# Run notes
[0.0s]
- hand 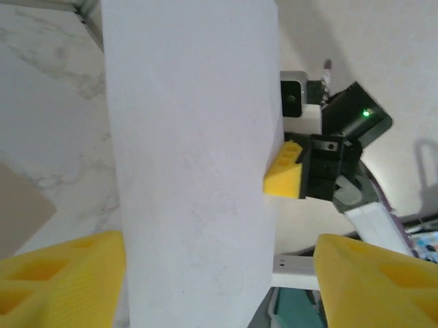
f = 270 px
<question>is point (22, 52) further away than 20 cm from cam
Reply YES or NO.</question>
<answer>YES</answer>
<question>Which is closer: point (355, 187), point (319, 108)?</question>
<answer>Point (319, 108)</answer>
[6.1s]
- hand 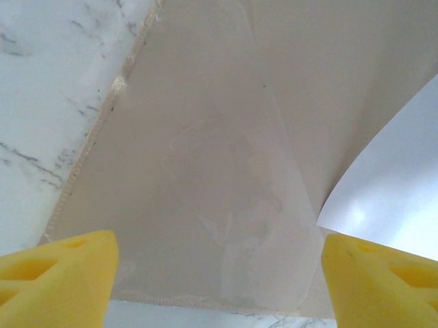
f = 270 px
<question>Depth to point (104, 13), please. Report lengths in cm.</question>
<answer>Around 10.9 cm</answer>
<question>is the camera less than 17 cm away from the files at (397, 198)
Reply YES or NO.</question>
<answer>NO</answer>
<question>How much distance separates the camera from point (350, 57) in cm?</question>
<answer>Around 18.8 cm</answer>
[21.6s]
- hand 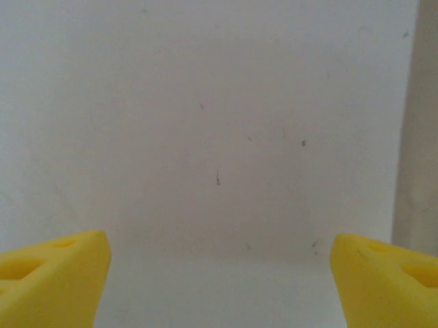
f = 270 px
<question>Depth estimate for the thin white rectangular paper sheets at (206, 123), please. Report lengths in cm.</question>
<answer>Around 10.8 cm</answer>
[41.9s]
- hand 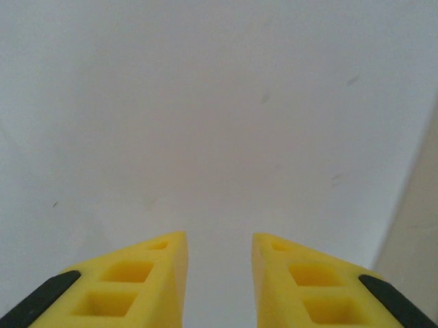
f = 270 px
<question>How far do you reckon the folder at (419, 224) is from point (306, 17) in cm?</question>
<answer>Around 10.7 cm</answer>
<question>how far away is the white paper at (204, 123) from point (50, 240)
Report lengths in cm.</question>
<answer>Around 8.4 cm</answer>
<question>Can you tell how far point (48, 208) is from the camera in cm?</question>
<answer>Around 11.3 cm</answer>
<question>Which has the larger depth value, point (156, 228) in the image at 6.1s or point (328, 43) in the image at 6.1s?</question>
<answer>Point (328, 43) in the image at 6.1s</answer>
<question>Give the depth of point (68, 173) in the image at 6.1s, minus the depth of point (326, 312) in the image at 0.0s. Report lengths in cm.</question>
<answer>2.7 cm</answer>
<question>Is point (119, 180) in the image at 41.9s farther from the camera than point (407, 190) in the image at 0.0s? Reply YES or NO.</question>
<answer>NO</answer>
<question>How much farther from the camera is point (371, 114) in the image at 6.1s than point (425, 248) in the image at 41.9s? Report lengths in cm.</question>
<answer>8.7 cm</answer>
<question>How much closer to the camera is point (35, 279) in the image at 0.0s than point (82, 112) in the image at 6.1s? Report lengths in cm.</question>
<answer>4.0 cm</answer>
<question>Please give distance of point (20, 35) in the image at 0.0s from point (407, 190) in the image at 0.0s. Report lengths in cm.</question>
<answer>Around 99.2 cm</answer>
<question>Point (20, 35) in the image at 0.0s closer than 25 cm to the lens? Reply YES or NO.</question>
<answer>NO</answer>
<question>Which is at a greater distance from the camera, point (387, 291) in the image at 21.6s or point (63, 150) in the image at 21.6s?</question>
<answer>Point (63, 150) in the image at 21.6s</answer>
